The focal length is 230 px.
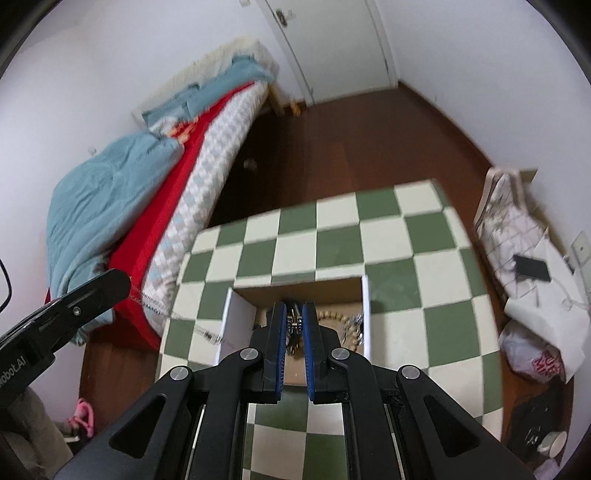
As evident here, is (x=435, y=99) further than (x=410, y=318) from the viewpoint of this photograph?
Yes

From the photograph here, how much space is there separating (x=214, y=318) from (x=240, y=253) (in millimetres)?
135

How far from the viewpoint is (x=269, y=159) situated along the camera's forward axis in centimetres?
152.7

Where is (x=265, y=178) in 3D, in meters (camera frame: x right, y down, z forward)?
(-0.183, -0.461, 1.393)

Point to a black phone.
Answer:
[532, 268]

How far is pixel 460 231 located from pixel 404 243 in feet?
0.330

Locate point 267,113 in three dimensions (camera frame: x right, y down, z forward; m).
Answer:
(-0.274, -1.395, 2.010)

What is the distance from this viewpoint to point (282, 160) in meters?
1.449

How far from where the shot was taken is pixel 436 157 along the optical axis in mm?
986

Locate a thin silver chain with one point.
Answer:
(177,316)

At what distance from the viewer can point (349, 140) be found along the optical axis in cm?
132.1

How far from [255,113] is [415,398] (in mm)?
1463

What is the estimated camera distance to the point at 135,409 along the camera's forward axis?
0.044m

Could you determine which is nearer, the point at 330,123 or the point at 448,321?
the point at 448,321

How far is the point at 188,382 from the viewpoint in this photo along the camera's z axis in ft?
0.199

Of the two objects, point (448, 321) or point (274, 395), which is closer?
point (274, 395)

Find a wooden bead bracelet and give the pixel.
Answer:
(332, 316)

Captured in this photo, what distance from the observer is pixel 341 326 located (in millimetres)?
290

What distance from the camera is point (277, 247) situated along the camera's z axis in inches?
16.24

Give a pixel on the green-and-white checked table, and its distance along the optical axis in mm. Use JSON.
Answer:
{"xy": [388, 240], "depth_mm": 336}

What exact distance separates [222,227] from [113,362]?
1383 mm
